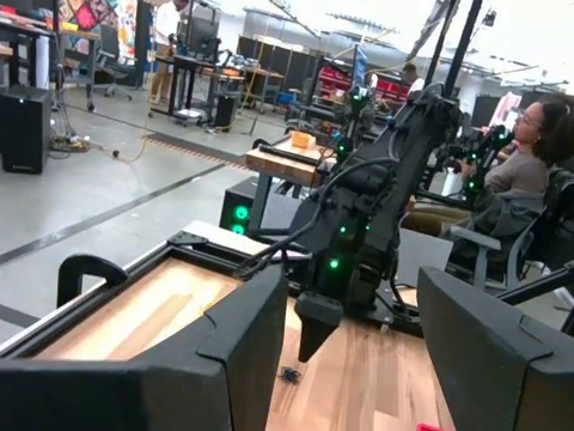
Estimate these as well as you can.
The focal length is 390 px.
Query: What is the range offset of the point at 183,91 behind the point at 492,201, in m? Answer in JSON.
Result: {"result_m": 4.38}
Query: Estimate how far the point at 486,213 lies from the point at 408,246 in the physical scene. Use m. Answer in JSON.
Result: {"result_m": 0.42}
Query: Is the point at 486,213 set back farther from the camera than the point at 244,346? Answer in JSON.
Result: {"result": true}
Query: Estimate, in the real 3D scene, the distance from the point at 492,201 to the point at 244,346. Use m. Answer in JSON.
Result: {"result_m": 1.87}
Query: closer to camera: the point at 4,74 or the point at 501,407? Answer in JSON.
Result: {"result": "point at 501,407"}
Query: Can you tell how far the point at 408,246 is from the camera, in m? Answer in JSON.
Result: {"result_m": 1.63}
